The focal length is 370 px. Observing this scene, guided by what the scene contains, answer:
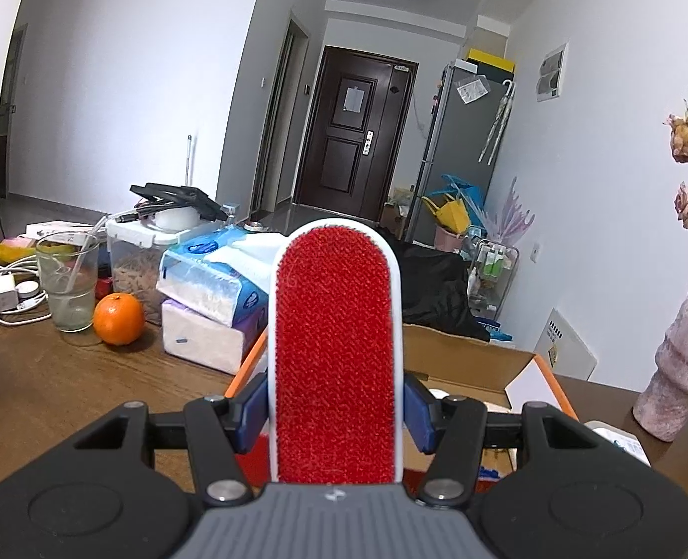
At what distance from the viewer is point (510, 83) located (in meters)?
2.491

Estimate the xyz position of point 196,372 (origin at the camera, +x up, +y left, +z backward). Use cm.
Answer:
(-10.2, 16.3, -38.1)

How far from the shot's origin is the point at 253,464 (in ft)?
0.815

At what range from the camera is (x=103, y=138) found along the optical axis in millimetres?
2510

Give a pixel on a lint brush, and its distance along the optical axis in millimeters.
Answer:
[336, 348], 136 millimeters

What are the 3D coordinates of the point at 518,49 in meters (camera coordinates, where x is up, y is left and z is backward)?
(1.968, -1.489, -2.480)

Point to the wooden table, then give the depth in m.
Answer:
[65,386], 0.294 m

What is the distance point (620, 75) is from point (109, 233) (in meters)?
1.753

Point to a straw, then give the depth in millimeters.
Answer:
(84, 248), 385 millimeters

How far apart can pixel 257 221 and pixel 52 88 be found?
2576 mm

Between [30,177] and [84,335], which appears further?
[30,177]

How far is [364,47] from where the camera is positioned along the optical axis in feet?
13.150

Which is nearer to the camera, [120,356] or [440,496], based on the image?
[440,496]

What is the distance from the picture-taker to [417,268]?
1.527 meters

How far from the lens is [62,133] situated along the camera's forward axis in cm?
251.7

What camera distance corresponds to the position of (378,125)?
14.390 feet

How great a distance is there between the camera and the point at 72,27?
2141mm

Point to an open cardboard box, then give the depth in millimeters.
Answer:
(462, 356), 453 millimeters

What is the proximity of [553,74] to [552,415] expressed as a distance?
92.68 inches

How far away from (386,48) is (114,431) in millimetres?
4914

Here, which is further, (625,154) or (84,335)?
(625,154)
